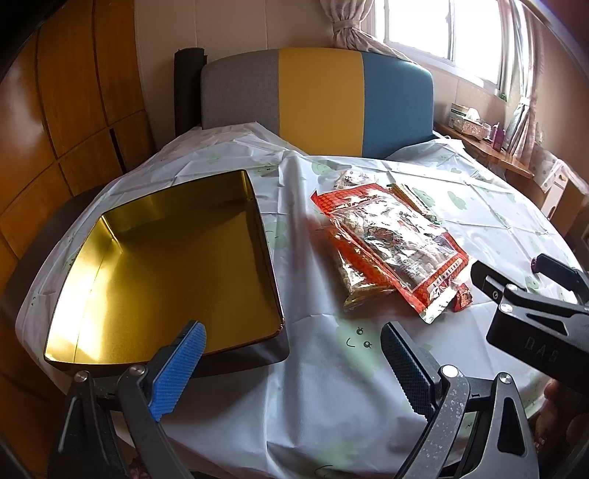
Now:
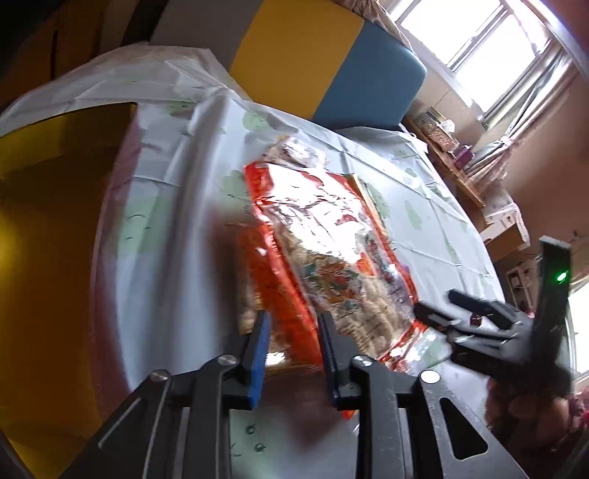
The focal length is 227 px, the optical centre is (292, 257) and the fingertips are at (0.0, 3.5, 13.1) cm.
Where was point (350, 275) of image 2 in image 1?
[393, 232]
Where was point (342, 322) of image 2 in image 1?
[396, 257]
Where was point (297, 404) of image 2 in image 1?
[382, 314]
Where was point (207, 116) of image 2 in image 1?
[288, 172]
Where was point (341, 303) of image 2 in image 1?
[392, 247]
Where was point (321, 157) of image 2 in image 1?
[372, 177]
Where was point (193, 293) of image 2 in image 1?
[314, 262]
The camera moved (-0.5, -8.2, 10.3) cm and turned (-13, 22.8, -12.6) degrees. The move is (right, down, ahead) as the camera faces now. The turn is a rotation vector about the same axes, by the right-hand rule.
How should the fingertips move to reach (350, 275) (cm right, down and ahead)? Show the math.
Same point in image 1: (393, 232)
Lens distortion: small
Corrected for the turn = (393, 232) rotated by (13, -22.8, 12.6) degrees = (307, 195)
Parallax in y = 195 − 275 = -80 px
Pixels from centre = 195 − 257 = -62 px
Depth = (focal length × move down − pixels from centre × move ahead) / parallax = (227 × (-8.2) − (-62) × 10.3) / (-80) = (-1861.4 − (-638.6)) / (-80) = -1222.8 / (-80) = 15.3 cm
Right of the camera = (x − centre x) × depth / focal length = (350 − 292) × 15.3 / 227 = 3.9 cm
Down from the camera = (y − centre y) × depth / focal length = (275 − 257) × 15.3 / 227 = 1.2 cm
From the fingertips = (right, down, depth) − fingertips = (3.9, 1.2, 15.3) − (0.0, 3.5, 13.1) = (3.9, -2.3, 2.2) cm
Between the fingers? no
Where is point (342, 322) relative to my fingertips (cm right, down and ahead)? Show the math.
Same point in image 1: (396, 257)
Lens distortion: small
Corrected for the turn = (396, 257) rotated by (13, -22.8, 12.6) degrees = (304, 218)
Parallax in y = 218 − 322 = -104 px
Pixels from centre = 218 − 257 = -39 px
Depth = (focal length × move down − pixels from centre × move ahead) / parallax = (227 × (-8.2) − (-39) × 10.3) / (-104) = (-1861.4 − (-401.7)) / (-104) = -1459.7 / (-104) = 14.0 cm
Right of the camera ≈ 3.3 cm
Down from the camera ≈ 4.2 cm
From the fingertips = (right, down, depth) − fingertips = (3.3, 4.2, 14.0) − (0.0, 3.5, 13.1) = (3.3, 0.7, 0.9) cm
Between the fingers? maybe
